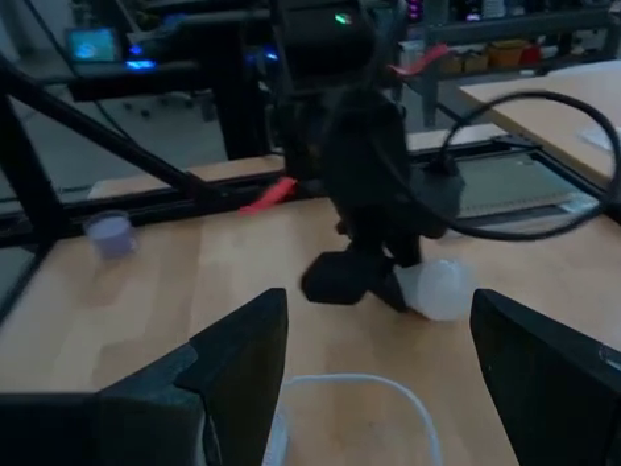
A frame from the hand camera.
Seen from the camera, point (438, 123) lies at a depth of 99.0in.
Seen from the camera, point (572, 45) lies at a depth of 108.3in.
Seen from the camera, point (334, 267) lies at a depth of 13.3in.
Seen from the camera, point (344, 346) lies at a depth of 15.4in.
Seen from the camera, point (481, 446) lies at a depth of 11.7in.
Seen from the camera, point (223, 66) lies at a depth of 34.8in.
